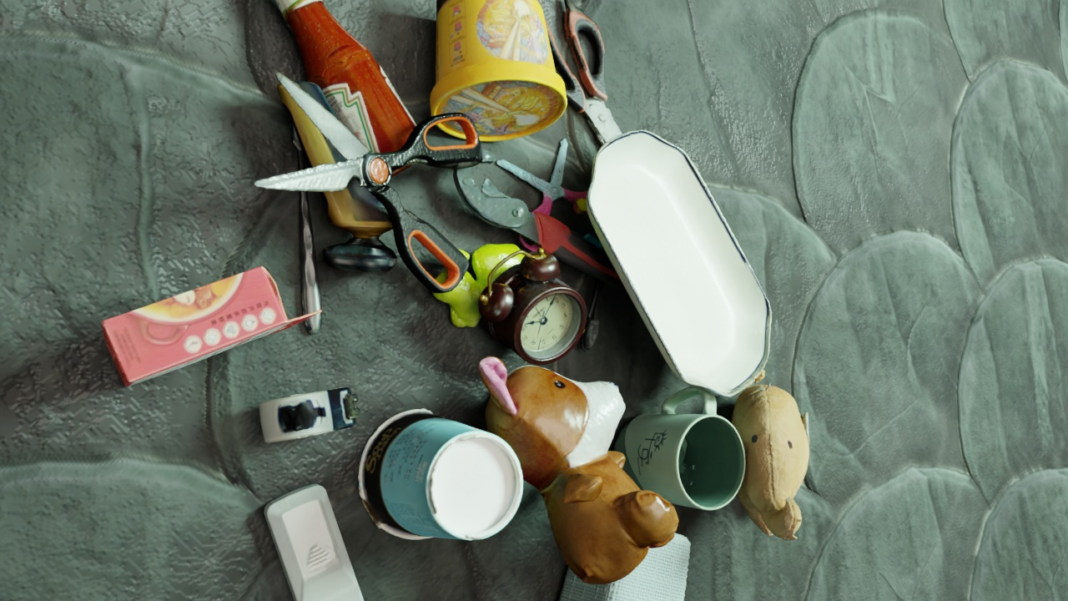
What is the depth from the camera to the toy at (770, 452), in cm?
74.1
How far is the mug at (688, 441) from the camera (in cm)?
72.9
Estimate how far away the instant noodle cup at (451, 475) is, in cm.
60.6
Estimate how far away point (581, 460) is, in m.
0.57
